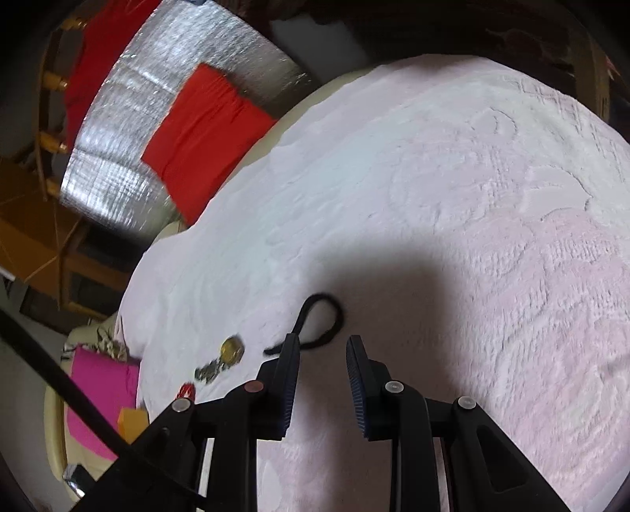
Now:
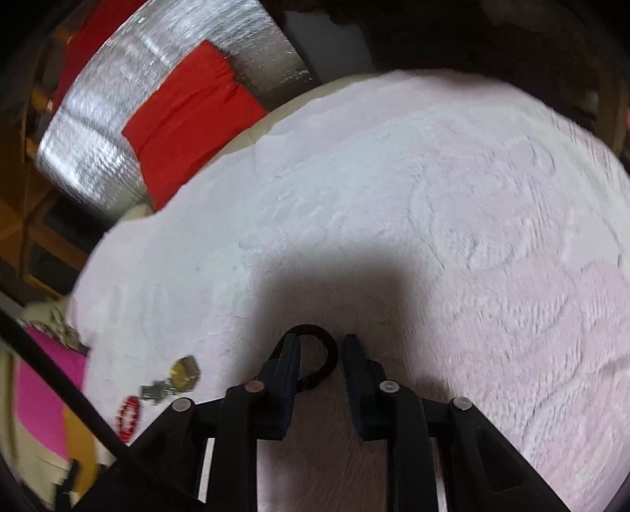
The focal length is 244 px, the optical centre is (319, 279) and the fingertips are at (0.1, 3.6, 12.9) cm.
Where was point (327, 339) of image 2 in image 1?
[335, 303]
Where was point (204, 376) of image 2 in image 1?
[247, 349]
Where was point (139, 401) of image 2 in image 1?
[192, 386]
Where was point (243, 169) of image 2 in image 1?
[262, 179]
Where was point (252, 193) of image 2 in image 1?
[272, 198]
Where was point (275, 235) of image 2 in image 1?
[293, 230]
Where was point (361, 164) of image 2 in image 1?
[354, 161]
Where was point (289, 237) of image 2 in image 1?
[304, 229]
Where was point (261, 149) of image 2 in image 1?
[273, 160]
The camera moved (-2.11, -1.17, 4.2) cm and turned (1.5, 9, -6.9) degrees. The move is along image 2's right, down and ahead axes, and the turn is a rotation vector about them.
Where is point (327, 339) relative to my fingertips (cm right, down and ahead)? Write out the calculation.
In image 1: (335, 303)
Lens distortion: small
Without the rotation = (335, 303) rotated by (-1.5, -9, 6.9) degrees = (293, 309)
Shift in x = 293 - 327 = -34 px
Pixels from centre = 293 - 319 = -26 px
Depth = (focal length × move right - pixels from centre × move ahead) / shift = (244 × (-2.11) - (-26) × 4.2) / (-34) = (-514.84 - (-109.2)) / (-34) = -405.64 / (-34) = 11.9 cm
Right of the camera = (x - centre x) × depth / focal length = (327 - 319) × 11.9 / 244 = 0.4 cm
Down from the camera = (y - centre y) × depth / focal length = (339 - 279) × 11.9 / 244 = 2.9 cm
Offset = (right, down, depth) - fingertips = (0.4, 2.9, 11.9) - (0.1, 3.6, 12.9) = (0.3, -0.7, -1.0) cm
Between the fingers? yes
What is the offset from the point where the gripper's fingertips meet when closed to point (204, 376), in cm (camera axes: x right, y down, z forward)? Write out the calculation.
In image 1: (247, 349)
Lens distortion: too large to triangulate
Estimated depth ≈ 15.0 cm
Right of the camera ≈ -8.2 cm
Down from the camera ≈ 6.9 cm
Offset = (right, down, depth) - fingertips = (-8.2, 6.9, 15.0) - (0.1, 3.6, 12.9) = (-8.3, 3.3, 2.1) cm
Between the fingers? no
